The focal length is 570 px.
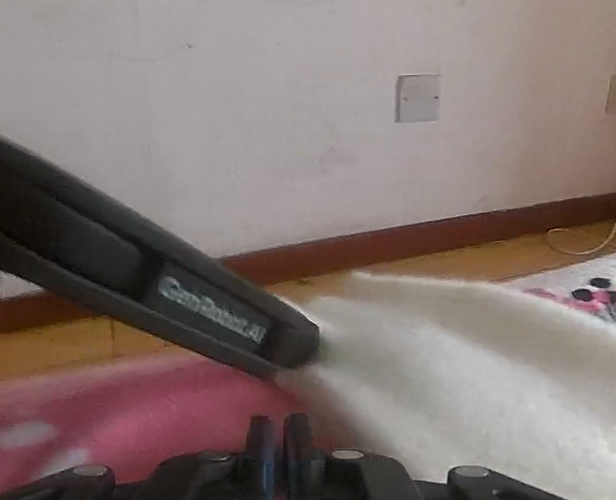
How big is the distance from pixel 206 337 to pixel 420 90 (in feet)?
3.170

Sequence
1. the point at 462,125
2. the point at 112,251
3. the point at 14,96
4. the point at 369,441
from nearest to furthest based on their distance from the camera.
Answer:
the point at 112,251
the point at 369,441
the point at 14,96
the point at 462,125

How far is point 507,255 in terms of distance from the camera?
1.190 m

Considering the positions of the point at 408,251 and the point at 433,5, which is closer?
the point at 433,5

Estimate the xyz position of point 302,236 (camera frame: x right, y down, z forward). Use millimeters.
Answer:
(-11, -27, 1114)

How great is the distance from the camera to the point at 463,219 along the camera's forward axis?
118.2 cm

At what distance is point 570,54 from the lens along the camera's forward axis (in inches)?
41.43

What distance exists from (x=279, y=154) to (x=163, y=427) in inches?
34.05

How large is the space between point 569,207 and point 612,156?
17.0 centimetres

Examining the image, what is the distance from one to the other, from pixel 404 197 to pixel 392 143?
0.403 feet

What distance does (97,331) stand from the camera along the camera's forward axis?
100.5 cm

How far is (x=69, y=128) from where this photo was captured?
2.866 ft

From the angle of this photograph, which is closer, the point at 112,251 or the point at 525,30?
the point at 112,251

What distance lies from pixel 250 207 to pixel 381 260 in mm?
299

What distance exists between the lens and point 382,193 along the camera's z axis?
111.2cm

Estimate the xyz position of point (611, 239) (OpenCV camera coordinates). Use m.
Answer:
(0.731, -0.041, 1.226)

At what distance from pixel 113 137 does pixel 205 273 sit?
855 millimetres

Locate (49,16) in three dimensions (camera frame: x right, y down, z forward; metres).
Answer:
(-0.393, -0.375, 0.765)

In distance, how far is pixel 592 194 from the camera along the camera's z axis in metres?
1.258

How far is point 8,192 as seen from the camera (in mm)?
104

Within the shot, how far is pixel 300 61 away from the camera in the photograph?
0.934 meters

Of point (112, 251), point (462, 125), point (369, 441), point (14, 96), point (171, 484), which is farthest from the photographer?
point (462, 125)

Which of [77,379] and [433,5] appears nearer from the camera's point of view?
[77,379]
